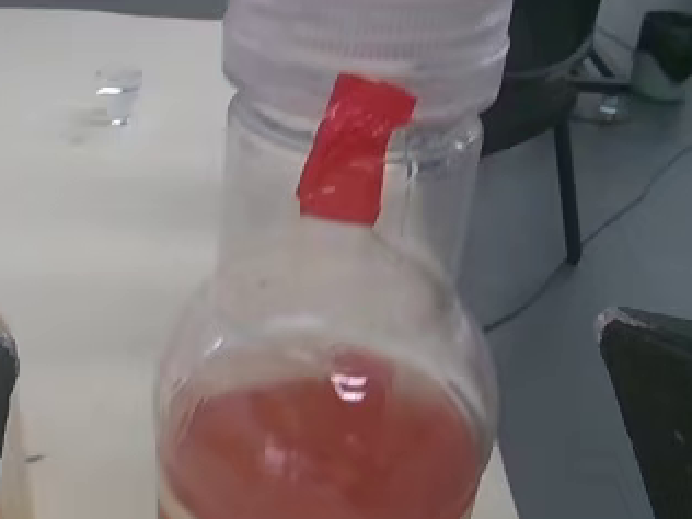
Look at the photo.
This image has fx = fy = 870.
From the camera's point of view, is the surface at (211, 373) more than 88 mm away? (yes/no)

Yes

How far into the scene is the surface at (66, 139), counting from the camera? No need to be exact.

50 cm

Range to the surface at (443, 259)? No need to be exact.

16 cm

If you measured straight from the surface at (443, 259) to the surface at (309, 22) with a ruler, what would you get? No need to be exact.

6 cm

